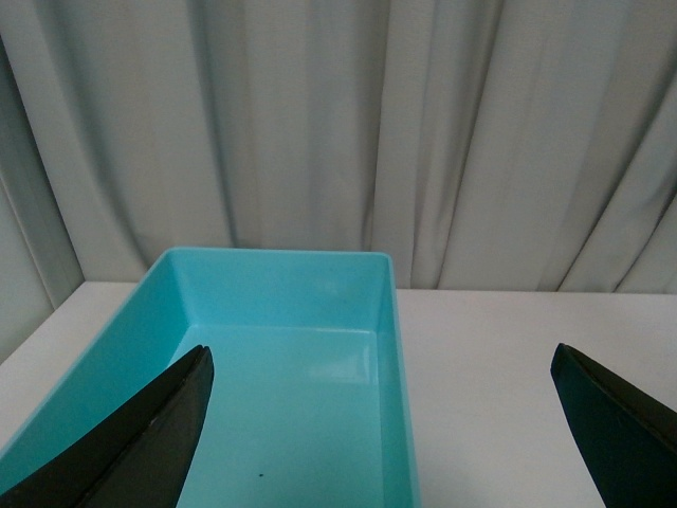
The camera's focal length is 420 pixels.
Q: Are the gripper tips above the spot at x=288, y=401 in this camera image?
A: yes
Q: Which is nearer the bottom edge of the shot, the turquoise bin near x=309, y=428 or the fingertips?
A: the turquoise bin near x=309, y=428
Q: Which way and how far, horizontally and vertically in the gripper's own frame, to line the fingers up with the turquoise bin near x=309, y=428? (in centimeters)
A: left by 3.4 centimeters and down by 25.0 centimeters
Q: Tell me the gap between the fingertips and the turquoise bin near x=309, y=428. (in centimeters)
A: 30.7 centimeters
